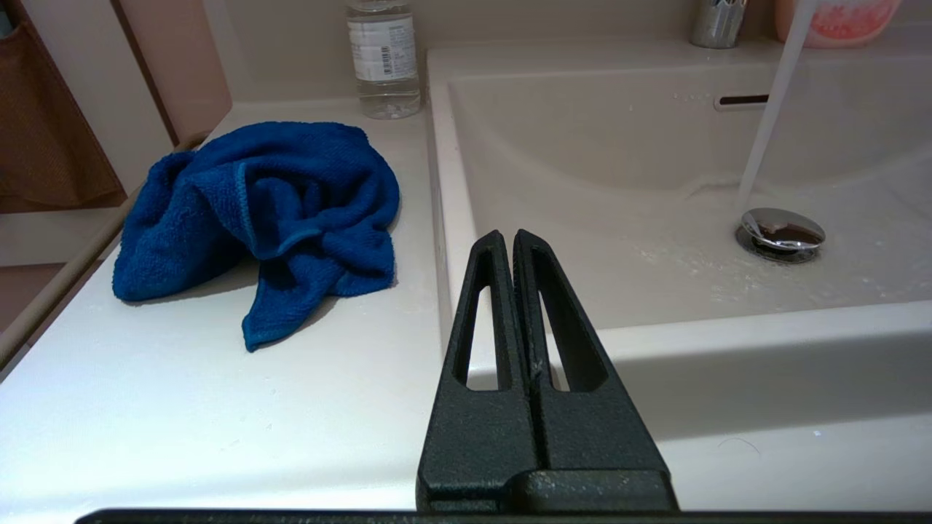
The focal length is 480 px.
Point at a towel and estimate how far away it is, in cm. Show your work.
Pixel: (277, 203)
Edges: (112, 291), (397, 181)
Size in the image = √((397 - 112)² + (291 - 181)²) = 305 px
Physical size ≈ 17.6 cm
Distance = focal length × physical size / size in the image = 480 × 17.6 / 305 = 27.7 cm
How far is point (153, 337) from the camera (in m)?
0.240
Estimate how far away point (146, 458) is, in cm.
19.0
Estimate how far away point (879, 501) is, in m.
0.205
